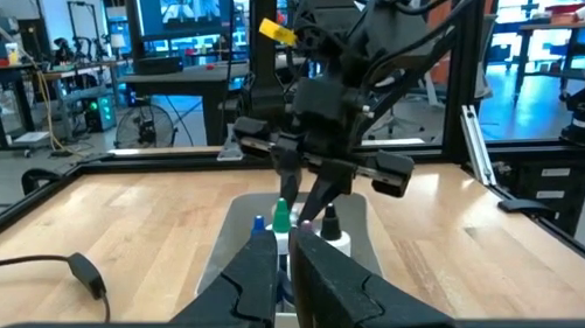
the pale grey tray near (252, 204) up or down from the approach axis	down
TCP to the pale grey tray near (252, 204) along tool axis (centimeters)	27.1
